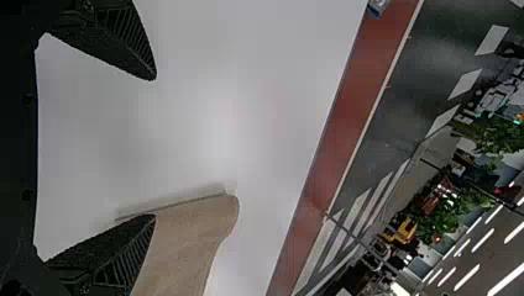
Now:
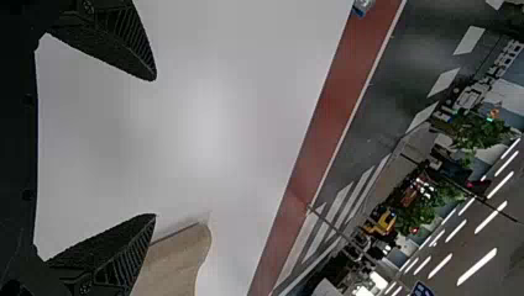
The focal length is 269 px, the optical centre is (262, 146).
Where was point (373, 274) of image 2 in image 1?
[394, 285]
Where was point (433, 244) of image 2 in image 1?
[458, 254]
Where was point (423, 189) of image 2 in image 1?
[445, 196]
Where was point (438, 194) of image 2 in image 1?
[461, 201]
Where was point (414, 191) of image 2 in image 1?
[436, 198]
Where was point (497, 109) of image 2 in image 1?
[523, 111]
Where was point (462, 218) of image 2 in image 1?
[490, 227]
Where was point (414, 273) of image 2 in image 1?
[438, 284]
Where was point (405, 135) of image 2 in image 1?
[425, 139]
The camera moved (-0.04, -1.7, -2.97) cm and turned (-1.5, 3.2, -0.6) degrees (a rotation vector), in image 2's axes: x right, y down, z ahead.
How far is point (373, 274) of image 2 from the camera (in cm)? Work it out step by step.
Same point in image 1: (394, 285)
Lens distortion: small
With the camera's turn undone = (394, 285) rotated by (1.5, -3.2, 0.6) degrees = (373, 274)
Parallax in x = 373 − 373 = 0 px, too small to triangulate
Estimated depth ≈ 783.9 cm
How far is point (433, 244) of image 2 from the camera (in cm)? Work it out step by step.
Same point in image 1: (458, 254)
Lens distortion: small
With the camera's turn undone = (458, 254) rotated by (1.5, -3.2, 0.6) degrees = (433, 244)
Parallax in x = 433 − 433 = 0 px, too small to triangulate
Estimated depth ≈ 805.3 cm
